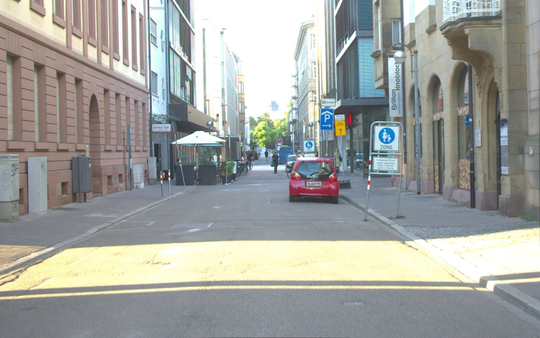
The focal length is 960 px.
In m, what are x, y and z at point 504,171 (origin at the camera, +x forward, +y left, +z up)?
(22.39, -5.50, -0.14)

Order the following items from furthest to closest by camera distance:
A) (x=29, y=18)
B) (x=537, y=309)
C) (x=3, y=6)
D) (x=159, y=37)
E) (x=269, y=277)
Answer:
(x=159, y=37) → (x=29, y=18) → (x=3, y=6) → (x=269, y=277) → (x=537, y=309)

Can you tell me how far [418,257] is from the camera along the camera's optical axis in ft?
48.5

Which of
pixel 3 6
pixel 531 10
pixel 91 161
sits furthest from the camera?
pixel 91 161

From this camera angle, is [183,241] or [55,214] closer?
[183,241]

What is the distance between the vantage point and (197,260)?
14516mm

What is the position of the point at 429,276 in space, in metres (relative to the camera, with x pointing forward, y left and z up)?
(12.55, -2.10, -1.43)

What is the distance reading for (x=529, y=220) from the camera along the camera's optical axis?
19497 mm

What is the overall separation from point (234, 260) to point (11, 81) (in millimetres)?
10876

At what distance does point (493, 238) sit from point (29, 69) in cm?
1330

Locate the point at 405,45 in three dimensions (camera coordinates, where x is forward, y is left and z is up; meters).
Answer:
(35.93, -5.13, 4.43)

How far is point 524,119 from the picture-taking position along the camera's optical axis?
1991 centimetres

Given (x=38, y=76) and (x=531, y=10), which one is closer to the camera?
(x=531, y=10)

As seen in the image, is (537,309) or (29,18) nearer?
(537,309)

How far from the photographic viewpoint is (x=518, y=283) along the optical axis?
37.1 feet

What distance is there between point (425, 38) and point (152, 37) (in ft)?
62.7

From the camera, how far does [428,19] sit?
104ft

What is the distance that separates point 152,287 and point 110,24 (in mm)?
25936

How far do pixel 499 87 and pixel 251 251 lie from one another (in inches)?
359

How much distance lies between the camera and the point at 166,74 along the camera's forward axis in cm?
5492

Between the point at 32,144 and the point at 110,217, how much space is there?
2.72 metres

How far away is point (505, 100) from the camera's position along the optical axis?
73.0ft

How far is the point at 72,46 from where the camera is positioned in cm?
2926
